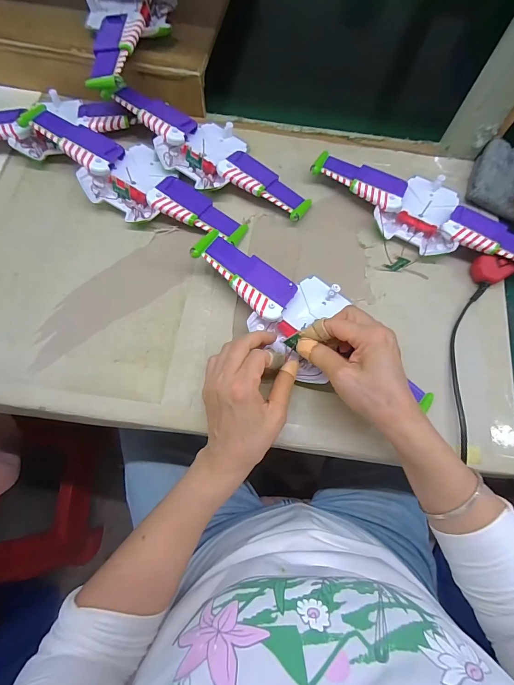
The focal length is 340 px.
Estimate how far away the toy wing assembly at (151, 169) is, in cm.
42.3
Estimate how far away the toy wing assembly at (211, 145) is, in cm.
43.9
